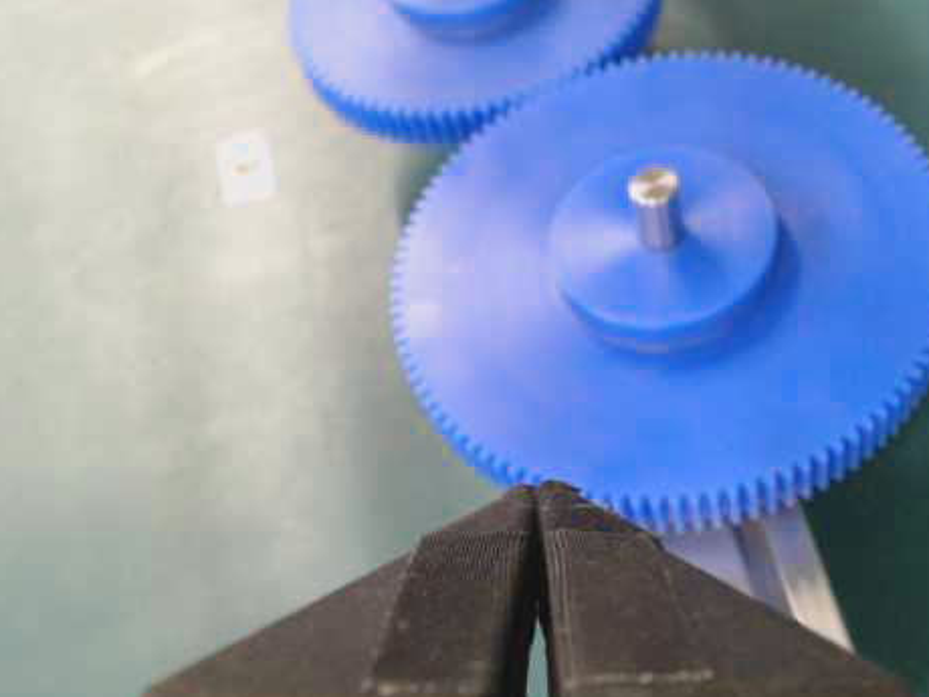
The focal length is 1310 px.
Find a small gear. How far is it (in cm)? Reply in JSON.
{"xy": [417, 61], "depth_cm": 39.9}
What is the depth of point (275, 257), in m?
0.440
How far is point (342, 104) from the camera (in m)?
0.405
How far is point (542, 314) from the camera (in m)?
0.341
